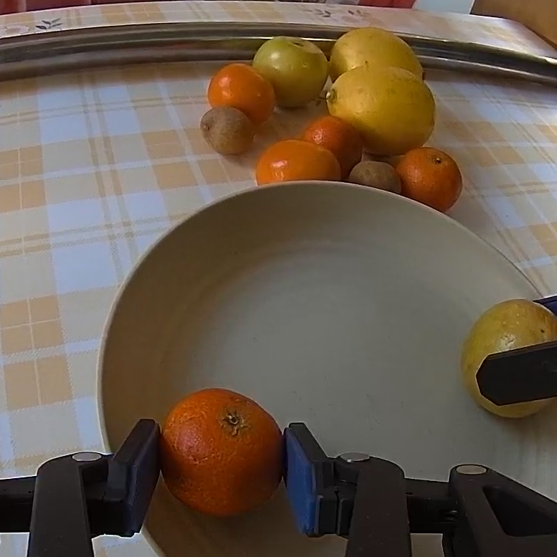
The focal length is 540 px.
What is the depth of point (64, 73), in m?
0.308
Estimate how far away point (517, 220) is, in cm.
27.8
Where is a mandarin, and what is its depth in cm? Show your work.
Pixel: (221, 451)
Endpoints: (222, 388), (222, 517)
Span in the image = 517 - 388 = 129 px
True span ~ 3.2 cm
Distance from the camera = focal length * true span / span in the image = 540 * 3.2 / 129 = 13.4 cm
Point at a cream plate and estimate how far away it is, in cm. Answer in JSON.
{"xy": [342, 280], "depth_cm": 22.1}
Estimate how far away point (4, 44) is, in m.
0.282
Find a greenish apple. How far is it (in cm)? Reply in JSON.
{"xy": [292, 71], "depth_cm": 28.6}
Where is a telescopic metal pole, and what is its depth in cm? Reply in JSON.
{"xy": [84, 55], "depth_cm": 29.9}
